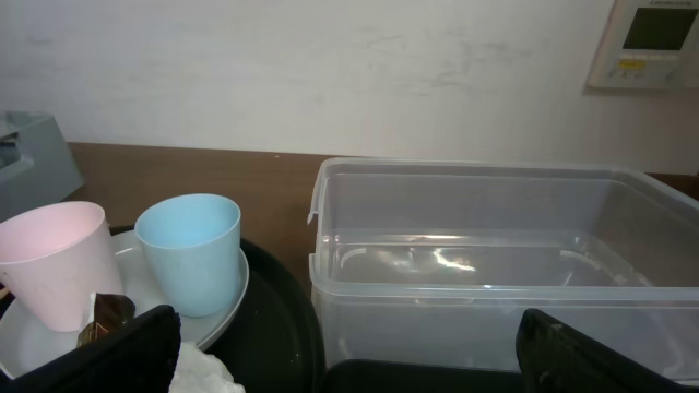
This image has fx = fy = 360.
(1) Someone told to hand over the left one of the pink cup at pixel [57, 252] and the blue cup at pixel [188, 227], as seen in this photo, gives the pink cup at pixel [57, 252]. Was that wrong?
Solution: No
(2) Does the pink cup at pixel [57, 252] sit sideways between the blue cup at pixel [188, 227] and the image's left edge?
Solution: Yes
